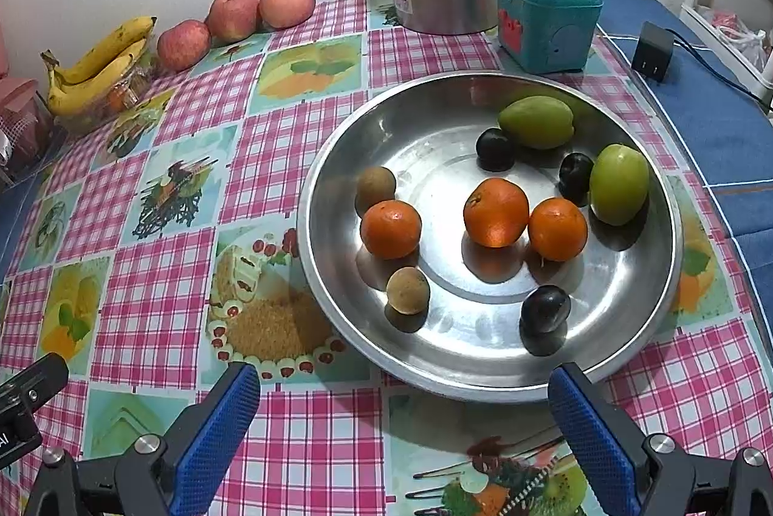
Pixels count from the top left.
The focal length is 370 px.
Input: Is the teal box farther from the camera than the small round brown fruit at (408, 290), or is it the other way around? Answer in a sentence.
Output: It's the teal box.
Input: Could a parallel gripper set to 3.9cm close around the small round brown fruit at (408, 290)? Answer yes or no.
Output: yes
